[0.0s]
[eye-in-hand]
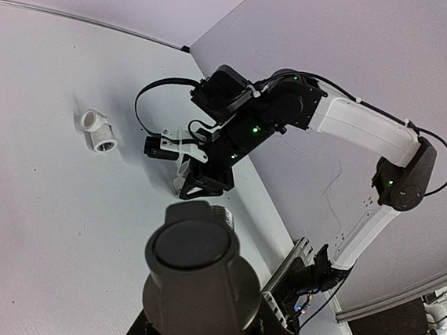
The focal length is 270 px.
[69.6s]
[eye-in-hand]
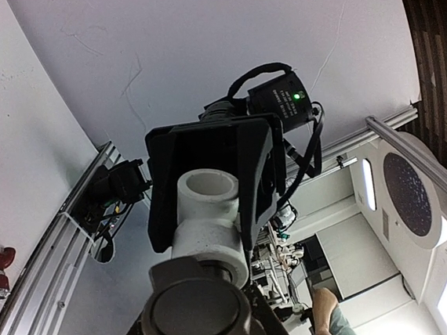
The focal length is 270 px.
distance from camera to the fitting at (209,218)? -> 0.123 metres
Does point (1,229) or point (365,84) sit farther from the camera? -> Point (365,84)
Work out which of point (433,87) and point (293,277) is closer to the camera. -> Point (433,87)
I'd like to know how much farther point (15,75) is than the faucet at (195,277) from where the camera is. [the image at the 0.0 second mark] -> 0.245 metres
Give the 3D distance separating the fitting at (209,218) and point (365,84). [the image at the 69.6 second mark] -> 0.714 metres
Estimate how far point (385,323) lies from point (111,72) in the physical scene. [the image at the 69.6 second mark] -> 4.893 metres
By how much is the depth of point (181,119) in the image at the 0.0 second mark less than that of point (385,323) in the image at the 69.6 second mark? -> 2.718 metres
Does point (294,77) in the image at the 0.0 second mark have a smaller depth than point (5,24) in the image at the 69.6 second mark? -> Yes
